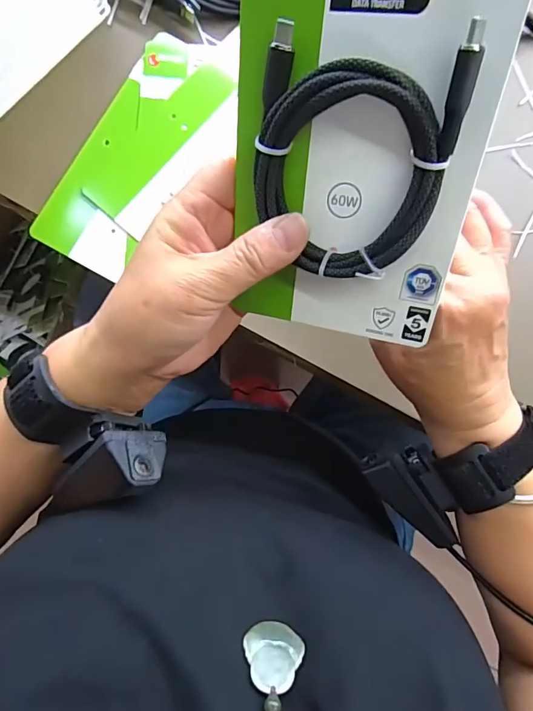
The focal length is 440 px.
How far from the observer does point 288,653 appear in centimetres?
17.6

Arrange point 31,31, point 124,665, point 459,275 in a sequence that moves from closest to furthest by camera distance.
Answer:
1. point 124,665
2. point 459,275
3. point 31,31

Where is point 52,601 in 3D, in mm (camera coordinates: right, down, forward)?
(-81, 93, 167)

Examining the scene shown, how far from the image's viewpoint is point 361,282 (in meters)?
0.207

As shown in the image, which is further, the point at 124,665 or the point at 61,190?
the point at 61,190

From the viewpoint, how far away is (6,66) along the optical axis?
0.974 feet

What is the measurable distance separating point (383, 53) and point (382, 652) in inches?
9.08

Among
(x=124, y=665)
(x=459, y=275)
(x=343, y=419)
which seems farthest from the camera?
(x=343, y=419)

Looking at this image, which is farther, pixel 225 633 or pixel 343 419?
pixel 343 419

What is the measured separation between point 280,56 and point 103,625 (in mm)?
221

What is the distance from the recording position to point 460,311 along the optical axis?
20.0cm

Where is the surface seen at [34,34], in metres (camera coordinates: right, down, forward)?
(-0.159, -0.220, 0.301)

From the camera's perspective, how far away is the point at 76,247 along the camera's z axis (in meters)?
0.304

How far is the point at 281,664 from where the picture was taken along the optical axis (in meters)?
0.173

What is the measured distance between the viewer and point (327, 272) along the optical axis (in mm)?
195

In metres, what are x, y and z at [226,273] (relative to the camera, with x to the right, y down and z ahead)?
(-0.017, -0.035, 0.187)

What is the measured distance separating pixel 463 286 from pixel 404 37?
0.332 ft

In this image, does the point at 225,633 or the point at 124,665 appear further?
the point at 225,633

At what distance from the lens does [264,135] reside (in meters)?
0.178

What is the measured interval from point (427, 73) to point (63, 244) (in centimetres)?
24.8

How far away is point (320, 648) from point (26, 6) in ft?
1.342

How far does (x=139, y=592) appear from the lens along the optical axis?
0.171 metres

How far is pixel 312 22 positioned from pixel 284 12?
11 mm
